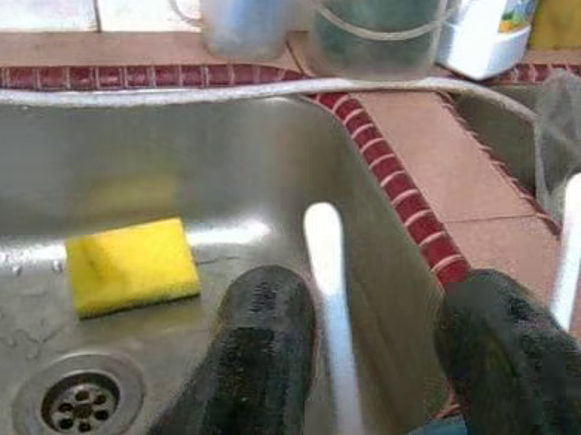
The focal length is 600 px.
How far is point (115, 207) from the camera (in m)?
0.477
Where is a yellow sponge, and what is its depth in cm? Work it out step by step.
Position in the image: (138, 265)
Opposite edges: (70, 279), (191, 254)
Span in pixels = √((191 − 70)² + (279 − 254)²) = 124 px
Actual span ≈ 9.2 cm
Depth = focal length × actual span / span in pixels = 600 × 9.2 / 124 = 44.5 cm
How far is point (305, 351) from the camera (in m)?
0.084
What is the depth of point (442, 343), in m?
0.103
